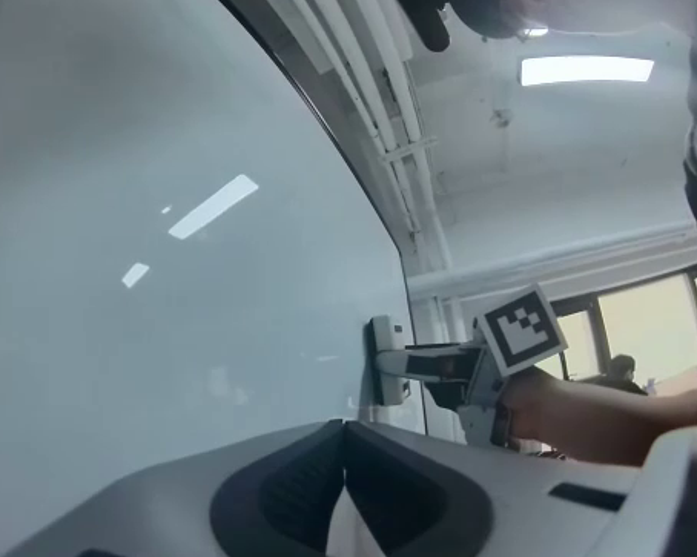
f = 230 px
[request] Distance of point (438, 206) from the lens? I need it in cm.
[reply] approx. 267.8 cm
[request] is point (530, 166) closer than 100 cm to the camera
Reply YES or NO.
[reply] NO
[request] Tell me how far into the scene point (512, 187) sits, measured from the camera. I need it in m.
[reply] approx. 2.403 m
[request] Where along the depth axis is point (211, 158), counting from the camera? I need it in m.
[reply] approx. 0.130 m
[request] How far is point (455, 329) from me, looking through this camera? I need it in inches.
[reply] approx. 82.2 in
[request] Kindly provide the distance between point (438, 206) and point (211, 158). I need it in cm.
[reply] approx. 291.4 cm
